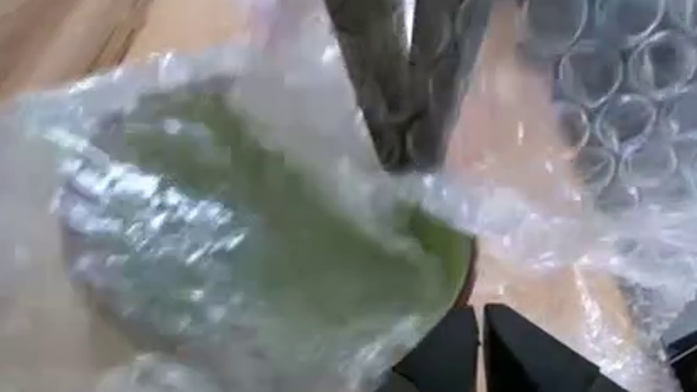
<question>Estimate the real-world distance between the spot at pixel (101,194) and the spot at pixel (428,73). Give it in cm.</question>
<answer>18.9 centimeters</answer>
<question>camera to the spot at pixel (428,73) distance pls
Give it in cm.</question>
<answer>9.9 centimeters</answer>
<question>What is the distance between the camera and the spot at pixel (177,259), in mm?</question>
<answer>234 millimeters</answer>
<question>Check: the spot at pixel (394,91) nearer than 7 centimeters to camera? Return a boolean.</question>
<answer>false</answer>
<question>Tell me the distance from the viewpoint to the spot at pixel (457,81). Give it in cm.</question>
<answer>9.9 centimeters</answer>
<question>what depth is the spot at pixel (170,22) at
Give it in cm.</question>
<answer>35.5 centimeters</answer>
